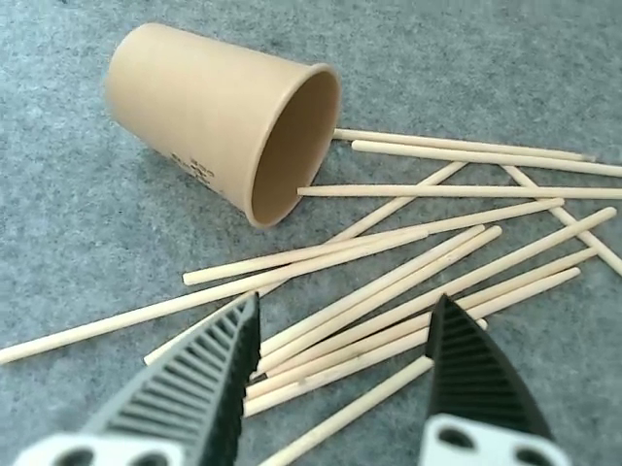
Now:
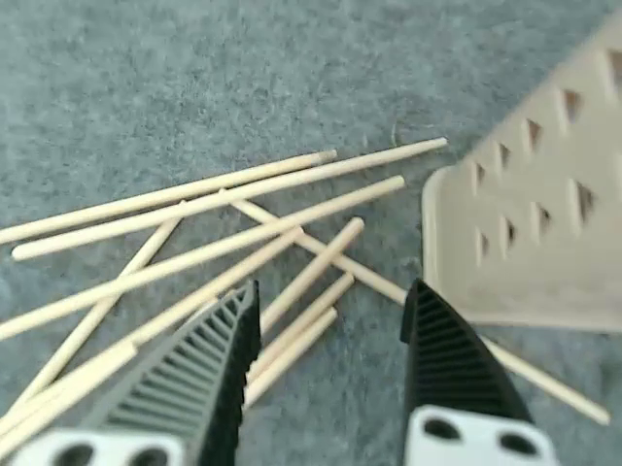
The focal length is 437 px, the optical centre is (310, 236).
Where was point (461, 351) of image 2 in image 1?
on the gripper
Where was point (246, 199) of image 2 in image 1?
[515, 166]
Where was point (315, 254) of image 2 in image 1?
[564, 224]
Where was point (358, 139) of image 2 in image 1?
[613, 156]
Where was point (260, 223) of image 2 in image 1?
[523, 186]
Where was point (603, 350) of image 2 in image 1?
out of view
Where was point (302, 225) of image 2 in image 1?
[557, 201]
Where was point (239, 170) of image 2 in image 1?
[513, 147]
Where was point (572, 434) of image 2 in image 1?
out of view
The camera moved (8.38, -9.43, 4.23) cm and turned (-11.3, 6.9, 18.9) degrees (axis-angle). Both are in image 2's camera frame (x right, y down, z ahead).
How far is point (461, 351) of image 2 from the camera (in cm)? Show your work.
Match in image 1: it moves with the camera, so can't triangulate
Depth ≈ 9.9 cm
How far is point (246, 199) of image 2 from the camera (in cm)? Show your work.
Match in image 1: (515, 166)
Lens distortion: small
Corrected for the turn = (515, 166) rotated by (11.3, -6.9, -18.9) degrees = (418, 23)
Shift in y = 23 - 199 = -176 px
Pixels from centre = 23 - 236 = -213 px
Depth = (focal length * move down - pixels from centre * move ahead) / shift = (437 * (-9.43) - (-213) * 4.23) / (-176) = (-4120.91 - (-900.99)) / (-176) = -3219.92 / (-176) = 18.3 cm
